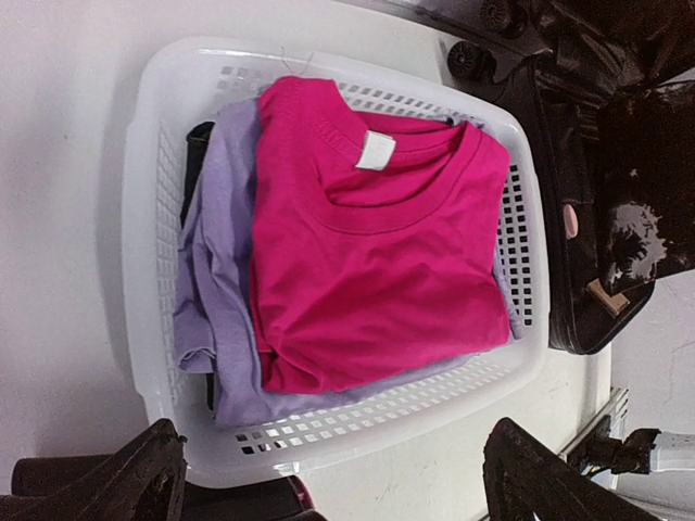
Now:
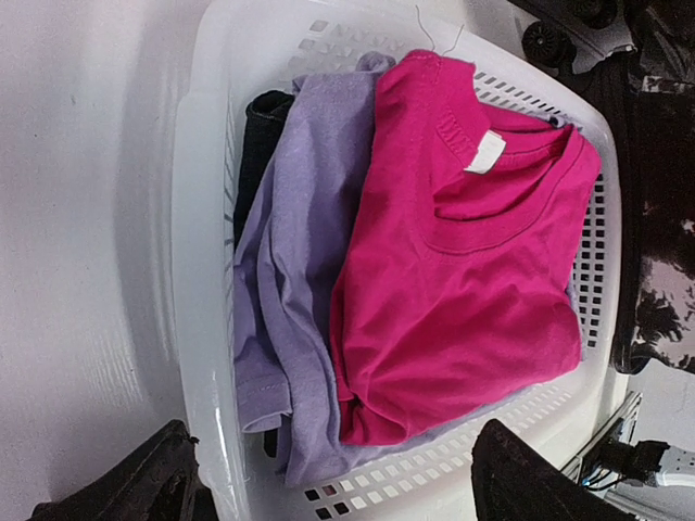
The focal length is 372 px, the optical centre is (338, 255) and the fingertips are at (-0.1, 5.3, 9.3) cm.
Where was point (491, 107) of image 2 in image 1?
[385, 116]
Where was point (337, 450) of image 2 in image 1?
[260, 397]
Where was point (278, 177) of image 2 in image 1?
[204, 180]
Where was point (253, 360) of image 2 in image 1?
[187, 314]
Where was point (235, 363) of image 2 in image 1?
[173, 317]
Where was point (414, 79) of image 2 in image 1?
[279, 96]
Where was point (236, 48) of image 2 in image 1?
[167, 92]
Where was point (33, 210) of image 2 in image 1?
[32, 216]
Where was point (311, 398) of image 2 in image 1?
[231, 344]
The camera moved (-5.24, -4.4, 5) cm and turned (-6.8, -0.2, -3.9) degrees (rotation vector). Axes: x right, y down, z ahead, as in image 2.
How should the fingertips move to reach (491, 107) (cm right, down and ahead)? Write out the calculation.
In image 1: (385, 116)
Lens distortion: too large to triangulate
Depth ≈ 21.8 cm
Right of the camera ≈ 10.1 cm
Down from the camera ≈ -9.7 cm
From the fingertips = (right, down, depth) − fingertips = (10.1, -9.7, 21.8) − (-0.1, 5.3, 9.3) = (10.2, -15.0, 12.5) cm
Is that point where the fingertips would close? no
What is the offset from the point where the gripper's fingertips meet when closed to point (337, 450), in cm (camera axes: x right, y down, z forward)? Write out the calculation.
In image 1: (260, 397)
Lens distortion: too large to triangulate
Depth ≈ 17.5 cm
Right of the camera ≈ -0.1 cm
Down from the camera ≈ 10.2 cm
From the fingertips = (right, down, depth) − fingertips = (-0.1, 10.2, 17.5) − (-0.1, 5.3, 9.3) = (0.0, 4.9, 8.2) cm
Is that point where the fingertips would close? no
